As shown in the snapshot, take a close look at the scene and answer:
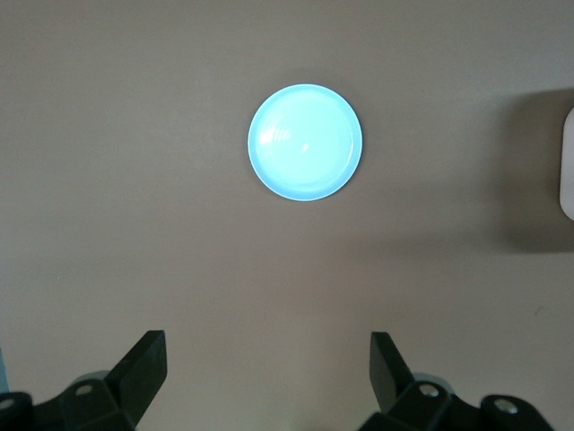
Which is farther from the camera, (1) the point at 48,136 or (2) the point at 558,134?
(1) the point at 48,136

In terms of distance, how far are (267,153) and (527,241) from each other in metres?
0.46

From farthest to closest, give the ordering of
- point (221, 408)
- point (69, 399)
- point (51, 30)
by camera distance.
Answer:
point (221, 408) → point (51, 30) → point (69, 399)

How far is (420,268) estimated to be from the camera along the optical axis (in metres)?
0.60

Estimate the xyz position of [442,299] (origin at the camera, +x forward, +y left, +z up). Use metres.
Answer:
(0.604, -0.267, -0.140)

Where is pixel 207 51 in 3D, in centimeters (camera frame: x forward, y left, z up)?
(57.1, 13.6, 27.7)

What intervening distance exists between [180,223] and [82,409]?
553 millimetres

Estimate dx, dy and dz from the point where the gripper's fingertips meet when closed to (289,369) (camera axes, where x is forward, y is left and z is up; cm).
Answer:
(49.3, -0.9, -22.2)

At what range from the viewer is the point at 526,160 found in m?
0.55

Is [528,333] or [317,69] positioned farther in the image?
[528,333]

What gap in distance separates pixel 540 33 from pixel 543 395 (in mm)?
605

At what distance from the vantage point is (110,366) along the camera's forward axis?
697 millimetres

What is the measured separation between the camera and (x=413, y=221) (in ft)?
1.92

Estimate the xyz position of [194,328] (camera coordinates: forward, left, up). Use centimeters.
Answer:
(66.2, 18.3, -20.8)

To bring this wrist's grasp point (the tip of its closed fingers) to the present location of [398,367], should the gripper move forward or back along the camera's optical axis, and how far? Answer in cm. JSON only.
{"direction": "back", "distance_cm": 4.5}

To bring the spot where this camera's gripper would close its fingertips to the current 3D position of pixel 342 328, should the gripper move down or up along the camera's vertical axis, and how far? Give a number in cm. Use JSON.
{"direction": "down", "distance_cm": 13.6}

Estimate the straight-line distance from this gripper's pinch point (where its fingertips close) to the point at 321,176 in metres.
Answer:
0.44

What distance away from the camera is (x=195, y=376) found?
68.1 centimetres

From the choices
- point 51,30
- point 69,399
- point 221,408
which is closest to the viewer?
point 69,399

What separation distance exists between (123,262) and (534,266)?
2.388ft

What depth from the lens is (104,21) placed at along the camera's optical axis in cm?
57.9

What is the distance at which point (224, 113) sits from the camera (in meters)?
0.59

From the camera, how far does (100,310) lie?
676mm

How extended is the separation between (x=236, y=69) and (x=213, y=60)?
4.1 cm

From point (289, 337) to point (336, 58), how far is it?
49.0 cm

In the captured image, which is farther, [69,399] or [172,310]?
[172,310]

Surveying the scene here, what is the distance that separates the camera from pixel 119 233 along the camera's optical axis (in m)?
0.64
